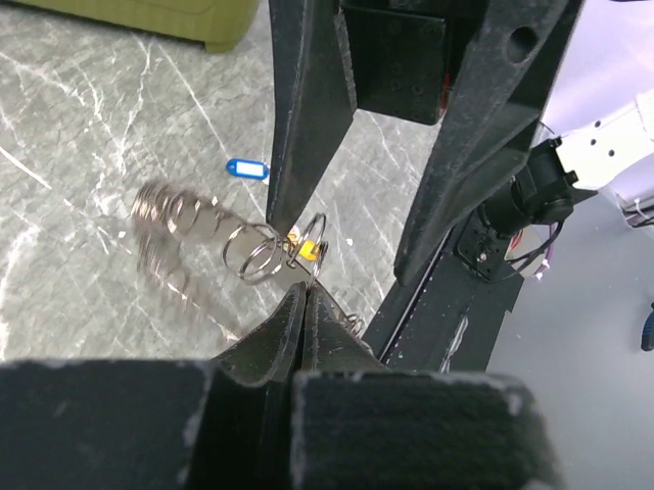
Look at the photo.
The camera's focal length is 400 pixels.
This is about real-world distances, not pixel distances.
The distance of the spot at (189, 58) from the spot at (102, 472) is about 22 inches.
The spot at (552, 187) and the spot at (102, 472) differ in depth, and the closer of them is the spot at (102, 472).
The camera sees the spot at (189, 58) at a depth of 19 inches.
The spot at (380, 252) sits 19 inches from the camera.
